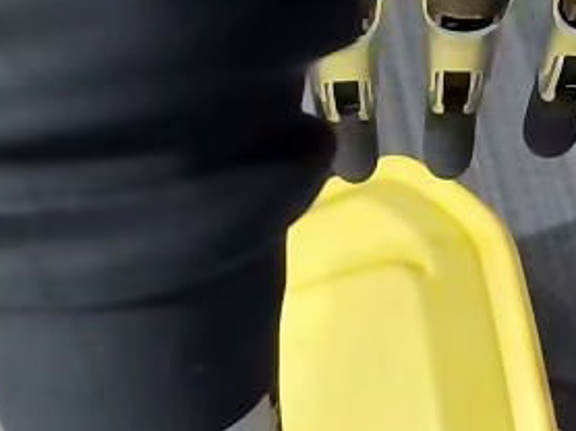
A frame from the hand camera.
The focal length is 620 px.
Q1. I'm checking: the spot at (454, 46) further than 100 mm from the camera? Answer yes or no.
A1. yes

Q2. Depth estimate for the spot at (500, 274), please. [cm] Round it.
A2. 24 cm from the camera.

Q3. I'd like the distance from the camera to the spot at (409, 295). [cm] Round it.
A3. That's 24 cm.

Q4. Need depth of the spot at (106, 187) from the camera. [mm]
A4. Looks like 51 mm.

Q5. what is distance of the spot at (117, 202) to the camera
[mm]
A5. 52 mm, roughly.

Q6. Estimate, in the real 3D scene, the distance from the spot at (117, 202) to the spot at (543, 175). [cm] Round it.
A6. 70 cm

